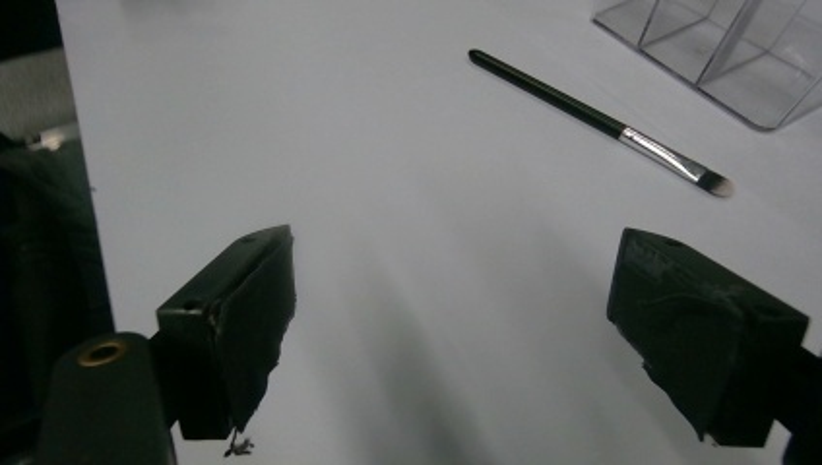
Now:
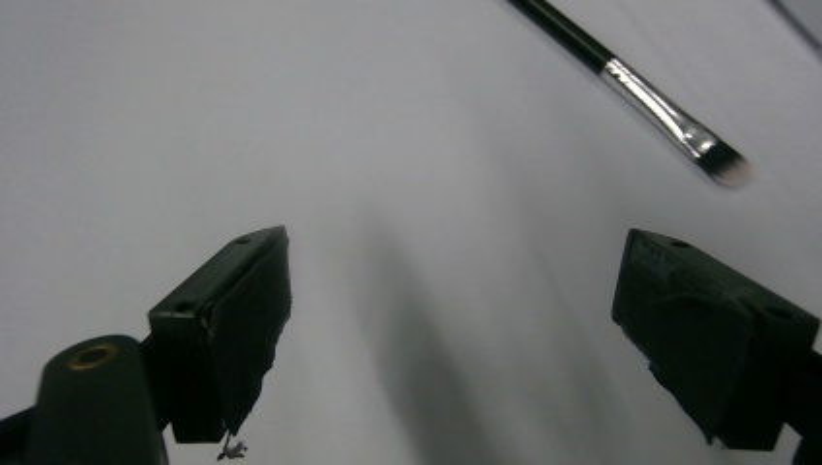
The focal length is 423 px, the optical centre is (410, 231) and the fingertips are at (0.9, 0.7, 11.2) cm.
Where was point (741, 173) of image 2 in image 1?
[728, 187]
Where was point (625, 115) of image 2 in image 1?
[642, 160]
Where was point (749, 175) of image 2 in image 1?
[733, 189]
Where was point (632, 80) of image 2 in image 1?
[643, 139]
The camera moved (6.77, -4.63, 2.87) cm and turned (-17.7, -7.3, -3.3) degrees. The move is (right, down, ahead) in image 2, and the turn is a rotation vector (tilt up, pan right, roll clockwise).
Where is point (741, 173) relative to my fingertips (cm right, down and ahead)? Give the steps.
Match in image 1: (728, 187)
Lens distortion: small
With the camera's turn undone = (728, 187) rotated by (17.7, 7.3, 3.3) degrees = (862, 56)
Shift in x = 862 - 741 = 121 px
Pixels from centre = 862 - 410 = 452 px
Depth = (focal length * move right - pixels from centre * move ahead) / shift = (423 * 6.77 - 452 * 2.87) / 121 = (2863.71 - 1297.24) / 121 = 1566.47 / 121 = 12.9 cm
Right of the camera = (x - centre x) * depth / focal length = (741 - 410) * 12.9 / 423 = 10.1 cm
Down from the camera = (y - centre y) * depth / focal length = (173 - 231) * 12.9 / 423 = -1.8 cm
Offset = (right, down, depth) - fingertips = (10.1, -1.8, 12.9) - (0.9, 0.7, 11.2) = (9.2, -2.5, 1.7) cm
Between the fingers? no
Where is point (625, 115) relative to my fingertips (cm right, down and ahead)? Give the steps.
Match in image 1: (642, 160)
Lens distortion: small
With the camera's turn undone = (642, 160) rotated by (17.7, 7.3, 3.3) degrees = (758, 18)
Shift in x = 758 - 625 = 133 px
Pixels from centre = 758 - 410 = 348 px
Depth = (focal length * move right - pixels from centre * move ahead) / shift = (423 * 6.77 - 348 * 2.87) / 133 = (2863.71 - 998.76) / 133 = 1864.95 / 133 = 14.0 cm
Right of the camera = (x - centre x) * depth / focal length = (625 - 410) * 14.0 / 423 = 7.1 cm
Down from the camera = (y - centre y) * depth / focal length = (115 - 231) * 14.0 / 423 = -3.8 cm
Offset = (right, down, depth) - fingertips = (7.1, -3.8, 14.0) - (0.9, 0.7, 11.2) = (6.2, -4.5, 2.8) cm
Between the fingers? no
